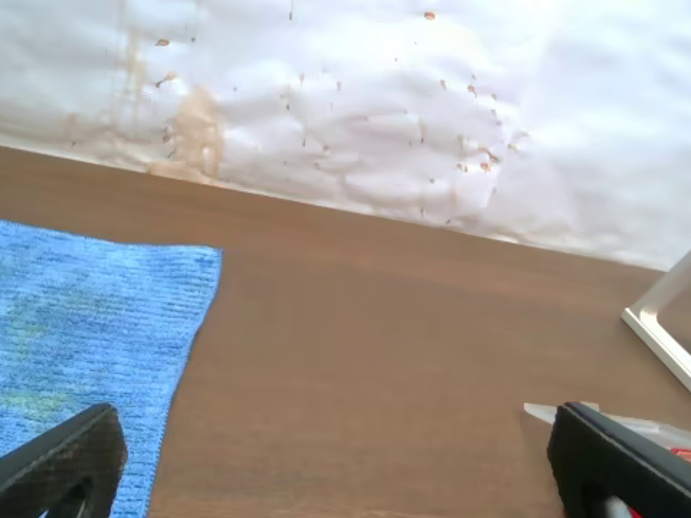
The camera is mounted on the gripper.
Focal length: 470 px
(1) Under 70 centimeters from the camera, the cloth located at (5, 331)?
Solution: Yes.
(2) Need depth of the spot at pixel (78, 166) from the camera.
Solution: 56.1 centimeters.
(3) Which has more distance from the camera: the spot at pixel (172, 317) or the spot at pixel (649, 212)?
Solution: The spot at pixel (649, 212).
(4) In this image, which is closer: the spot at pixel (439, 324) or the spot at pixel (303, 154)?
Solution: The spot at pixel (439, 324).
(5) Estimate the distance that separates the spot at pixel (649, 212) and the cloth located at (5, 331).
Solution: 75.9 centimeters.
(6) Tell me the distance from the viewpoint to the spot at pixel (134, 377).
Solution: 30.2 centimeters.
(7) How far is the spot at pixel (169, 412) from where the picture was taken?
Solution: 28.9 centimeters.
